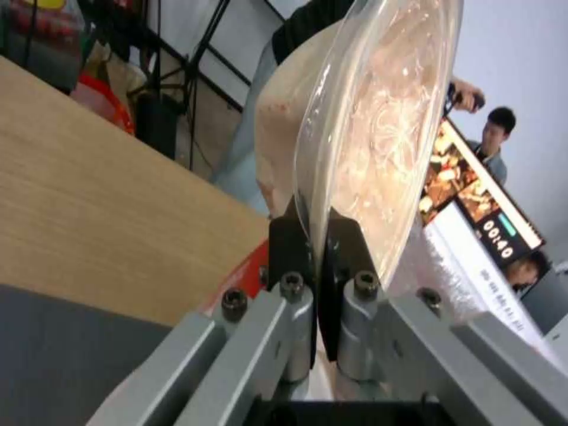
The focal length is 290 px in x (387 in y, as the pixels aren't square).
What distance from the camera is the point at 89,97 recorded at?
109.5cm

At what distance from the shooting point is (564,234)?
3.86m

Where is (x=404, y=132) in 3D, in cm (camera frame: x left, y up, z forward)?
(-7.9, 4.1, 18.3)

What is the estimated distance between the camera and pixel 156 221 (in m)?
0.45

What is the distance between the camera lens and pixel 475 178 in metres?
1.25

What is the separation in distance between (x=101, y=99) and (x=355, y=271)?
1.32 m

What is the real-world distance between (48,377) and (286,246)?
287 mm

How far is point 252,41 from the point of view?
8.735 feet

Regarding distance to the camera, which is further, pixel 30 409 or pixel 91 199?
pixel 91 199

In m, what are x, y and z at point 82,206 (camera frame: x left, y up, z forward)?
(0.261, 0.011, 0.375)

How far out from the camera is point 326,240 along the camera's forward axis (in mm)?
121

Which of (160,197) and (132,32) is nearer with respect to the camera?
(160,197)

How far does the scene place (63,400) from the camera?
0.27 metres

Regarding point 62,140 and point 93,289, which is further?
point 62,140

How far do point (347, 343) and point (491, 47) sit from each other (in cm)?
358.2

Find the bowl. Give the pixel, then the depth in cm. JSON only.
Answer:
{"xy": [379, 118], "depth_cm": 17.4}

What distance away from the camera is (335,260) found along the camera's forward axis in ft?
0.36

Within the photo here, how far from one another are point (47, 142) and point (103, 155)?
0.229 feet
